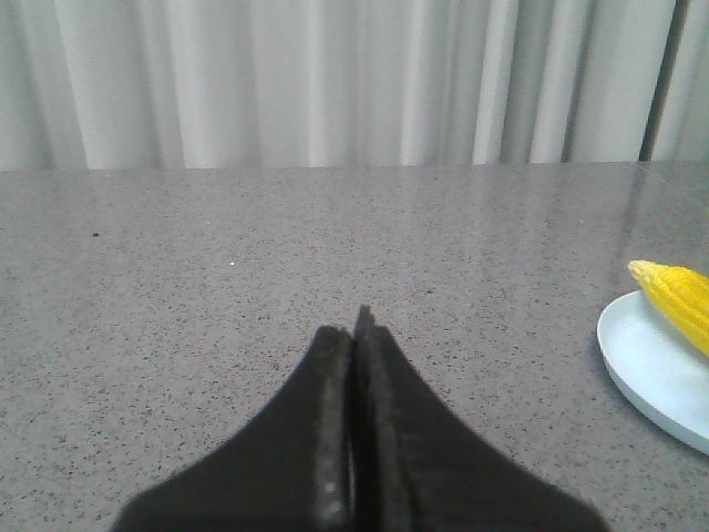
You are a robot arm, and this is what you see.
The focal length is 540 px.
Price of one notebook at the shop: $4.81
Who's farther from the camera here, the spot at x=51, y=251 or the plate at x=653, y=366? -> The spot at x=51, y=251
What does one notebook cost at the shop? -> It costs $4.81.
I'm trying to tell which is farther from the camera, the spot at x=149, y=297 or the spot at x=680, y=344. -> The spot at x=149, y=297
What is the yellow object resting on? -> The yellow object is on a pale, round plate.
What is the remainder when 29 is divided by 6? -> The remainder is 5.
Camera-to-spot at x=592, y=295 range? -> 473 millimetres
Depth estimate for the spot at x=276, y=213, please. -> 633 millimetres
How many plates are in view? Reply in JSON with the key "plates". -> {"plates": 1}
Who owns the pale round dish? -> I can't tell from the photo who owns it.
